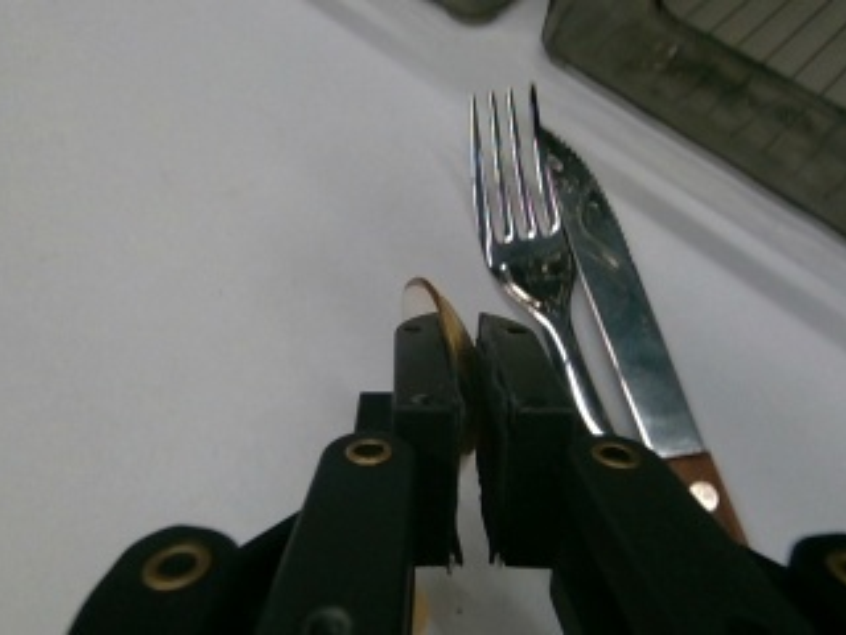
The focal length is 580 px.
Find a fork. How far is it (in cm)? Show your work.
Pixel: (527, 257)
Opposite edges: (496, 275), (573, 257)
Size in the image = sqrt((573 - 496)**2 + (275 - 257)**2) = 79 px
Physical size ~ 2.2 cm
Depth = focal length * physical size / size in the image = 580 * 2.2 / 79 = 16.2 cm
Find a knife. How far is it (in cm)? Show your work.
Pixel: (598, 244)
Opposite edges: (601, 331), (652, 310)
Size in the image = sqrt((652 - 601)**2 + (331 - 310)**2) = 55 px
Physical size ~ 1.4 cm
Depth = focal length * physical size / size in the image = 580 * 1.4 / 55 = 14.8 cm
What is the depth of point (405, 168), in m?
0.173
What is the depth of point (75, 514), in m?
0.131
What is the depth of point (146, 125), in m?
0.186
